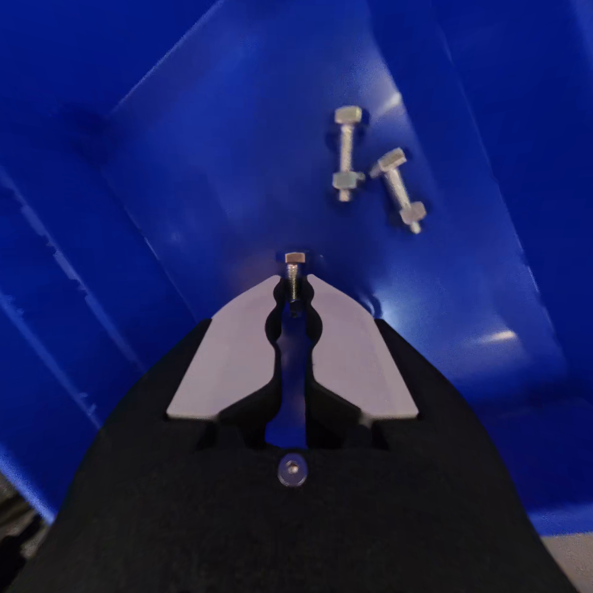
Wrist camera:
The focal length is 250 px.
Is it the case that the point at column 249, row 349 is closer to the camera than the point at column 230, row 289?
yes
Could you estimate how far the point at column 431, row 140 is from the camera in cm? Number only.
11.6
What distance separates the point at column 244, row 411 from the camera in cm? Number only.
6.6
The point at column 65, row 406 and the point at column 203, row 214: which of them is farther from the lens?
point at column 203, row 214
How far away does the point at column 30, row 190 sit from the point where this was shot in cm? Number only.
11.6
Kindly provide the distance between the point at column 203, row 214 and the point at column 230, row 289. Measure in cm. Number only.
4.7
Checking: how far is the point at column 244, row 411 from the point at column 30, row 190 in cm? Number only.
14.5
